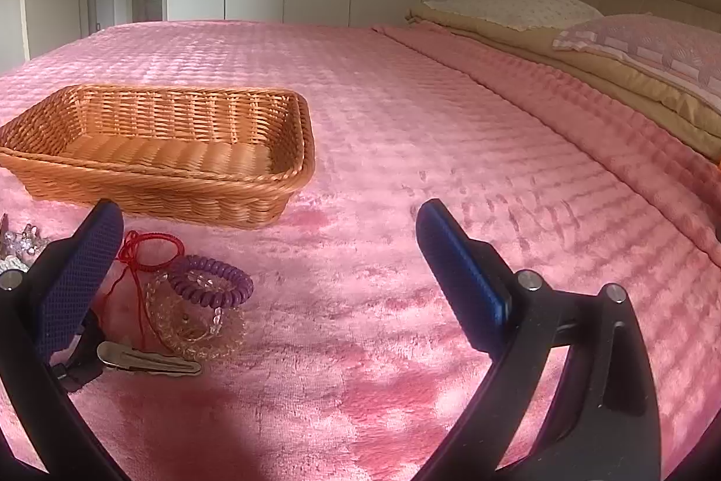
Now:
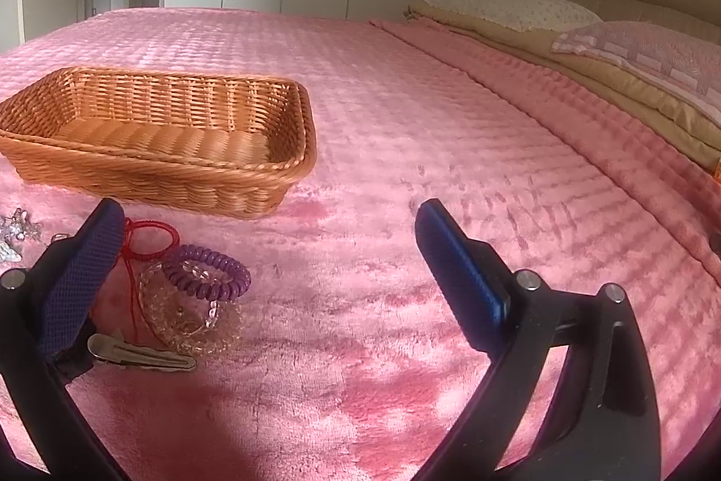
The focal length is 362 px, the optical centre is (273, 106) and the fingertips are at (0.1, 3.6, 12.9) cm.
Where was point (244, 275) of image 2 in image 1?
[246, 283]
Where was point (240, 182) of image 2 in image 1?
[241, 194]
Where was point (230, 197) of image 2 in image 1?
[232, 208]
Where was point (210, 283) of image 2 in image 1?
[213, 291]
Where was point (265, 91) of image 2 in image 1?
[266, 103]
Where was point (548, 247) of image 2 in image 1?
[550, 246]
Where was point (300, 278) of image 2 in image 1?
[302, 284]
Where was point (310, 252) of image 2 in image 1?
[311, 259]
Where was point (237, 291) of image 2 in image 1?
[240, 298]
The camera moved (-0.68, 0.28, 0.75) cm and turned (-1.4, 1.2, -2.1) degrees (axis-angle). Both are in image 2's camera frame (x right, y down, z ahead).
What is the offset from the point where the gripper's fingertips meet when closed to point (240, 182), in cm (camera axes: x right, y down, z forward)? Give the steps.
In image 1: (241, 194)
Lens distortion: small
With the camera's turn undone = (241, 194) rotated by (1.4, -1.2, 2.1) degrees = (231, 184)
Disparity in x = 231 - 240 = -9 px, too small to triangulate
Estimated depth ≈ 22.0 cm
Right of the camera = (x - centre x) * depth / focal length = (240 - 273) * 22.0 / 362 = -2.0 cm
Down from the camera = (y - centre y) * depth / focal length = (182 - 106) * 22.0 / 362 = 4.6 cm
From the fingertips = (right, down, depth) - fingertips = (-2.0, 4.6, 22.0) - (0.1, 3.6, 12.9) = (-2.1, 1.0, 9.1) cm
Between the fingers? no
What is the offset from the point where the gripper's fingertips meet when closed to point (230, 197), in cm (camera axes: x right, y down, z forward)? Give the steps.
In image 1: (232, 208)
Lens distortion: small
With the camera's turn undone = (232, 208) rotated by (1.4, -1.2, 2.1) degrees = (221, 197)
Disparity in x = 221 - 230 = -9 px, too small to triangulate
Estimated depth ≈ 24.2 cm
Right of the camera ≈ -3.0 cm
Down from the camera ≈ 6.3 cm
From the fingertips = (right, down, depth) - fingertips = (-3.0, 6.3, 24.2) - (0.1, 3.6, 12.9) = (-3.1, 2.7, 11.3) cm
Between the fingers? no
